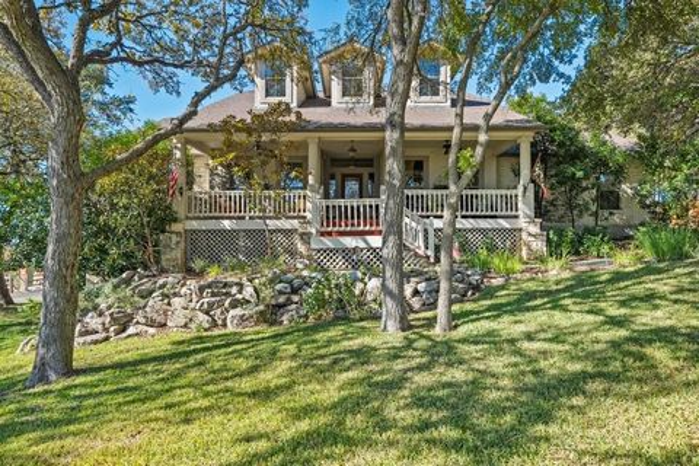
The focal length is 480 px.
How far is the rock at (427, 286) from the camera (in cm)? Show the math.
Edges: (416, 287), (438, 285)
Physical span ≈ 40.0 cm
Span in pixels = √((438 - 416)² + (287 - 285)²) = 22 px
Distance from the camera = focal length · physical span / span in pixels = 480 · 40.0 / 22 = 872.7 cm
